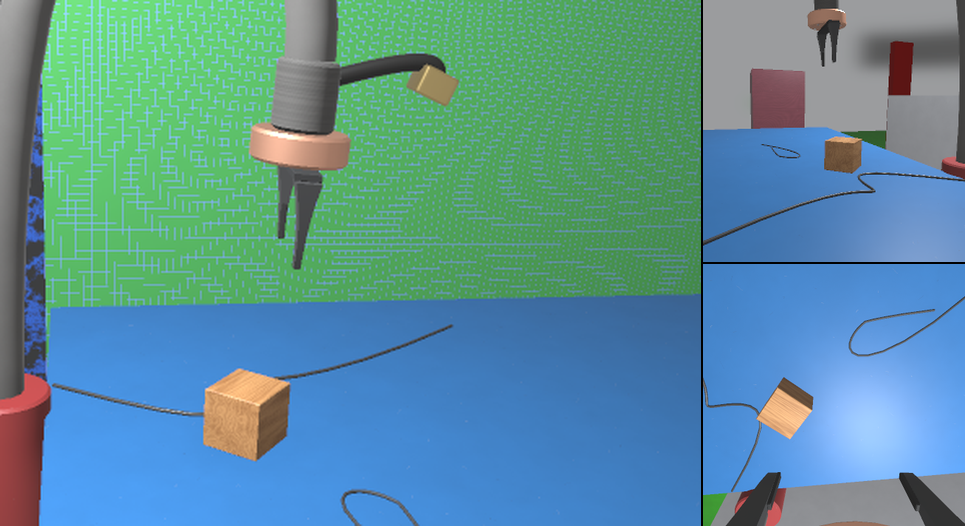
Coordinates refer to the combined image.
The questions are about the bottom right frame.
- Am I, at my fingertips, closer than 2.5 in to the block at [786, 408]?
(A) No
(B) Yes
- (A)
